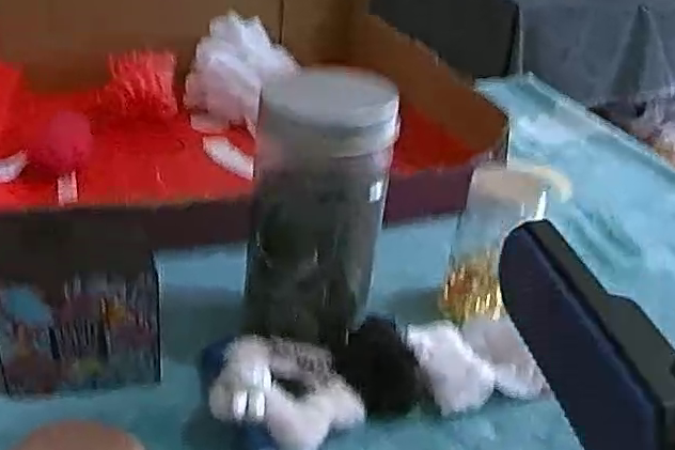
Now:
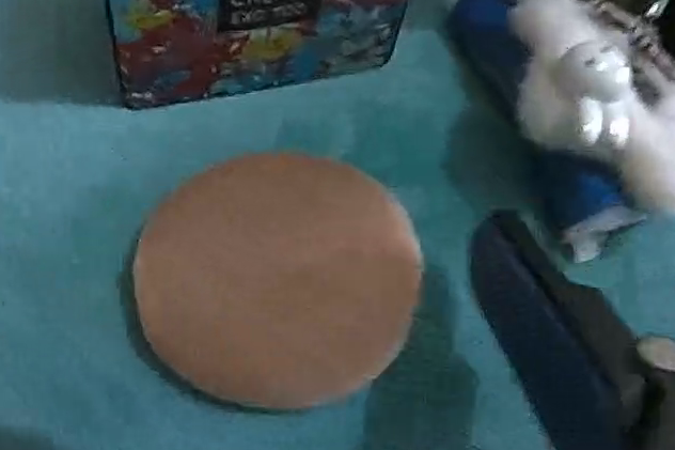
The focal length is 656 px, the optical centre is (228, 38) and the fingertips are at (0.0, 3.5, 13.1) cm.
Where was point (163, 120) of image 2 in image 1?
[29, 404]
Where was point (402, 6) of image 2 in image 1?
[157, 350]
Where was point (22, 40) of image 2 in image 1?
out of view
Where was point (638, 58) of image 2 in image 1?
[298, 370]
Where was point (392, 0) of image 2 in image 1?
[149, 346]
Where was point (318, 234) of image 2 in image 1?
out of view
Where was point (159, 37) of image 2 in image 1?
[24, 361]
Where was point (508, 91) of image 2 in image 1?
[208, 392]
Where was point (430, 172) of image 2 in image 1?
[172, 435]
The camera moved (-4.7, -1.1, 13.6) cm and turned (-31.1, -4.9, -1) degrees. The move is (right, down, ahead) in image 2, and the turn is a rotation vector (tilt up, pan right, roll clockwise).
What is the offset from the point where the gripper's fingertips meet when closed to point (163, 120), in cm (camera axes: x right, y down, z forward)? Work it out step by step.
Match in image 1: (29, 404)
Lens distortion: too large to triangulate
Estimated depth ≈ 15.0 cm
Right of the camera = (x - centre x) · depth / focal length = (163 - 228) · 15.0 / 656 = -1.5 cm
Down from the camera = (y - centre y) · depth / focal length = (120 - 38) · 15.0 / 656 = 1.9 cm
From the fingertips = (right, down, depth) - fingertips = (-1.5, 1.9, 15.0) - (0.0, 3.5, 13.1) = (-1.5, -1.6, 1.9) cm
Would closing now pinch that exact spot? no
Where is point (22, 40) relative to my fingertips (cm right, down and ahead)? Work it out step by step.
Match in image 1: out of view, so can't triangulate
Estimated depth ≈ 16.6 cm
Right of the camera ≈ -5.4 cm
Down from the camera ≈ 0.0 cm
From the fingertips = (right, down, depth) - fingertips = (-5.4, 0.0, 16.6) - (0.0, 3.5, 13.1) = (-5.4, -3.5, 3.5) cm
Would closing now pinch that exact spot? no
